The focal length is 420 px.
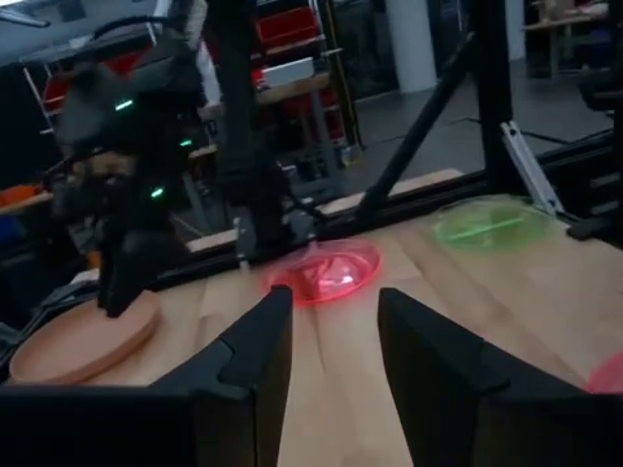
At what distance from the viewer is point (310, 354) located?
41.6cm

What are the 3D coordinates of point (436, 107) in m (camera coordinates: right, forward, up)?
(0.187, 0.632, 0.189)

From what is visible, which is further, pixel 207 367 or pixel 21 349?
pixel 21 349

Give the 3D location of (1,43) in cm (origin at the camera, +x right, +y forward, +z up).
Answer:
(-299.7, 399.9, 184.0)

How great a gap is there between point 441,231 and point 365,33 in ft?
16.207

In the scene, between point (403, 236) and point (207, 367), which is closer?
point (207, 367)

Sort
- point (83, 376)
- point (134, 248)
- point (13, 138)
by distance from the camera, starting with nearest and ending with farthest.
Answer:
point (134, 248), point (83, 376), point (13, 138)

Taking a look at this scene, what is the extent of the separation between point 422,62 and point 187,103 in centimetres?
516.6

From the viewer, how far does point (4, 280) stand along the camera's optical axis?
2627mm

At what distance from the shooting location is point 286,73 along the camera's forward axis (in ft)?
9.002

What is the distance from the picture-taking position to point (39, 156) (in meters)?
3.755

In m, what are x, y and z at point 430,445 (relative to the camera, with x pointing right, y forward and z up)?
(0.021, 0.076, -0.038)

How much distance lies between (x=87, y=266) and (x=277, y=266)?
2.585m

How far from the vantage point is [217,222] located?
3259 millimetres

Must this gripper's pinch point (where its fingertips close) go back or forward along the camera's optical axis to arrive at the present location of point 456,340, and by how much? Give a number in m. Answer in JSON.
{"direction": "back", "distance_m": 0.035}

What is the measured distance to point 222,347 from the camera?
7.0cm

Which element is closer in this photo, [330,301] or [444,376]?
[444,376]

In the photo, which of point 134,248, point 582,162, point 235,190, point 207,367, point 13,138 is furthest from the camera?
point 13,138

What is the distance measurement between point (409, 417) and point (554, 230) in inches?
20.89

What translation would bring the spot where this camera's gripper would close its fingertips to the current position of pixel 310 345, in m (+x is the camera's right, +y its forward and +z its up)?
(-0.010, 0.320, -0.095)

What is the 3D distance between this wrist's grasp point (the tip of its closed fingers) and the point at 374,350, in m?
0.310

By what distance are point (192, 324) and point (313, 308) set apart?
0.158 metres

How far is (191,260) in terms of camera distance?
69.0 centimetres

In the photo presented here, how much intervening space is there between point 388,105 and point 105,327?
196.13 inches

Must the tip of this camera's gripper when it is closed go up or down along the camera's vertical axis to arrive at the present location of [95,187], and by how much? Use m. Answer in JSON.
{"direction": "up", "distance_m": 0.062}

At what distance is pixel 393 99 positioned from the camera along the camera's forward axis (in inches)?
206.13

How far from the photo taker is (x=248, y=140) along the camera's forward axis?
585mm
